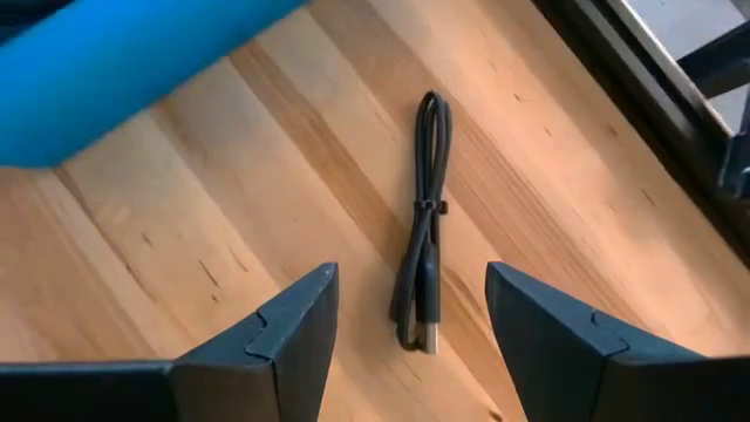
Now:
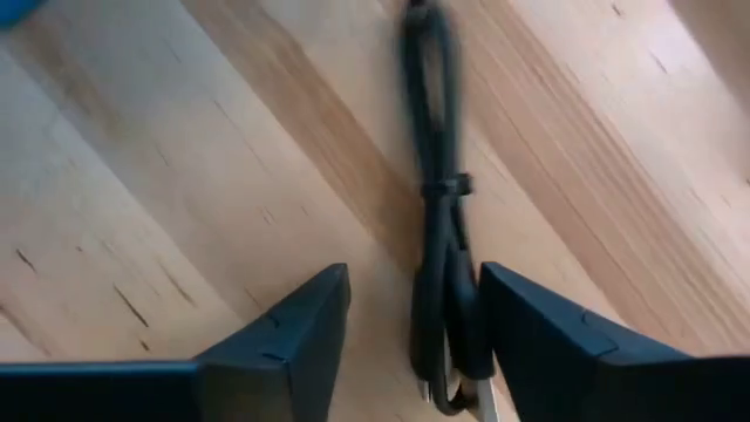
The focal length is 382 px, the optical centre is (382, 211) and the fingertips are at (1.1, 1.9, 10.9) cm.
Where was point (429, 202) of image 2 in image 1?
[417, 212]
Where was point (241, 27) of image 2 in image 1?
[286, 103]
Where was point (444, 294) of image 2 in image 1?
[417, 270]
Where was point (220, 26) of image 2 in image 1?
[274, 102]
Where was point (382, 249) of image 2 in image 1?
[371, 243]
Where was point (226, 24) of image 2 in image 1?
[277, 101]
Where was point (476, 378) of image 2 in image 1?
[426, 323]
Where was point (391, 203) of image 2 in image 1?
[379, 216]
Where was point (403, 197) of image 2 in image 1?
[387, 213]
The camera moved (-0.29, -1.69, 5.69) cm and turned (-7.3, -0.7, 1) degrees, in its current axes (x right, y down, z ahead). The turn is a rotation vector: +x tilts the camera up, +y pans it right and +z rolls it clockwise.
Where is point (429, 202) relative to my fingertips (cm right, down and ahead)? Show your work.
Same point in image 1: (417, 212)
Lens distortion: small
Without the rotation = (417, 212) rotated by (7.3, 0.7, -1) degrees = (422, 162)
Shift in y = 162 - 202 = -40 px
Pixels from centre = 162 - 211 = -49 px
Depth = (focal length * move down - pixels from centre * move ahead) / shift = (382 * (-1.69) - (-49) * 5.69) / (-40) = (-645.58 - (-278.81)) / (-40) = -366.77 / (-40) = 9.2 cm
Right of the camera = (x - centre x) * depth / focal length = (429 - 382) * 9.2 / 382 = 1.1 cm
Down from the camera = (y - centre y) * depth / focal length = (202 - 211) * 9.2 / 382 = -0.2 cm
Offset = (right, down, depth) - fingertips = (1.1, -0.2, 9.2) - (1.1, 1.9, 10.9) = (0.0, -2.1, -1.7) cm
Would the fingertips close on that exact spot? no
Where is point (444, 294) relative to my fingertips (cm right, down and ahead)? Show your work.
Same point in image 1: (417, 270)
Lens distortion: small
Without the rotation = (417, 270) rotated by (7.3, 0.7, -1) degrees = (422, 220)
Shift in y = 220 - 294 = -74 px
Pixels from centre = 220 - 211 = 9 px
Depth = (focal length * move down - pixels from centre * move ahead) / shift = (382 * (-1.69) - 9 * 5.69) / (-74) = (-645.58 - 51.21) / (-74) = -696.79 / (-74) = 9.4 cm
Right of the camera = (x - centre x) * depth / focal length = (444 - 382) * 9.4 / 382 = 1.5 cm
Down from the camera = (y - centre y) * depth / focal length = (294 - 211) * 9.4 / 382 = 2.0 cm
Offset = (right, down, depth) - fingertips = (1.5, 2.0, 9.4) - (1.1, 1.9, 10.9) = (0.4, 0.1, -1.5) cm
Would the fingertips close on that exact spot? yes
